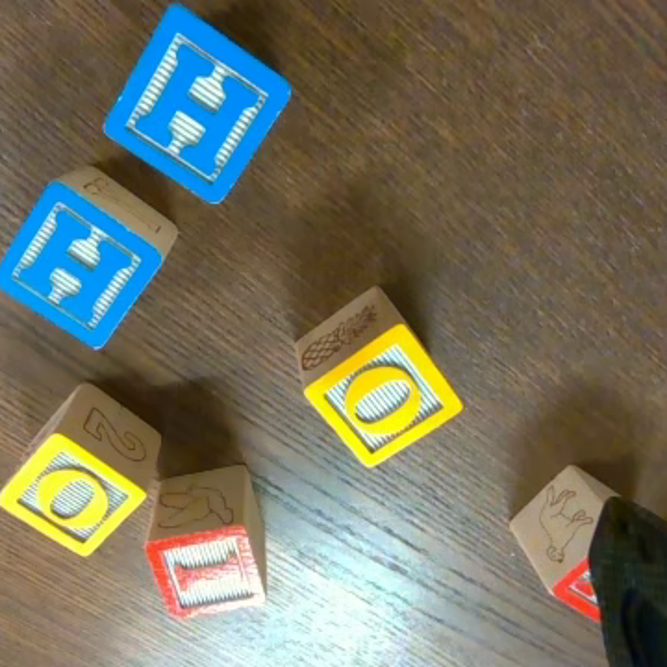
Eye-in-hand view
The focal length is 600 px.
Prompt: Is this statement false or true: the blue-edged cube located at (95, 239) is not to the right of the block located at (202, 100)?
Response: true

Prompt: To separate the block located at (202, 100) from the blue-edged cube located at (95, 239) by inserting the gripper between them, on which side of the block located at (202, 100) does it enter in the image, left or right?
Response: left

